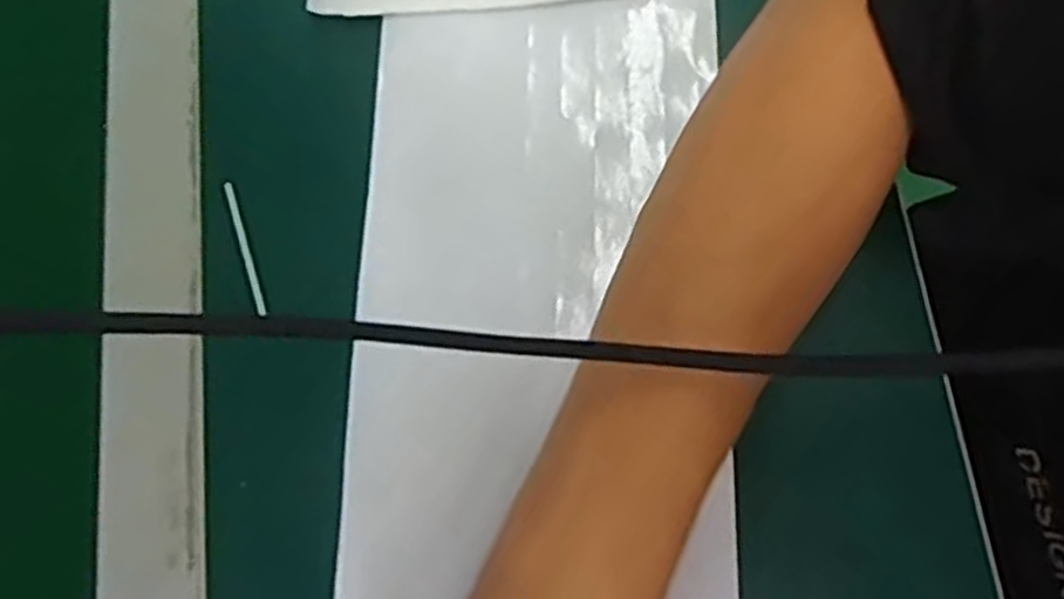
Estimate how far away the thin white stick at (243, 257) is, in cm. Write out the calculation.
Endpoints: (226, 182), (263, 317)
Actual size ≈ 5.9 cm
Size in pixels = sqrt((263 - 226)^2 + (317 - 182)^2) = 140 px
Focal length ≈ 850 px
Distance = focal length * actual size / size in pixels = 850 * 5.9 / 140 = 35.8 cm
